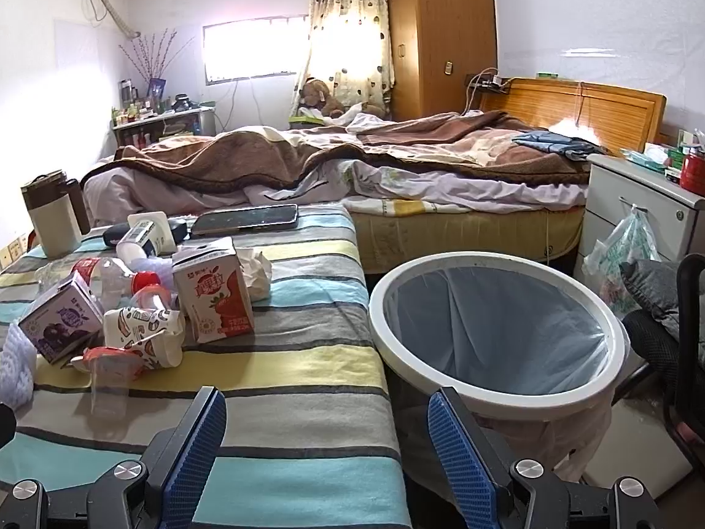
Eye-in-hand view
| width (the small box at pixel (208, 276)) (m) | 0.052 |
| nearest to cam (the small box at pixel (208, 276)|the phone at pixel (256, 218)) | small box |
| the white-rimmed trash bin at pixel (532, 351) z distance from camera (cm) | 37.9 |
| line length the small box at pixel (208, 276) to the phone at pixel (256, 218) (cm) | 28.7 |
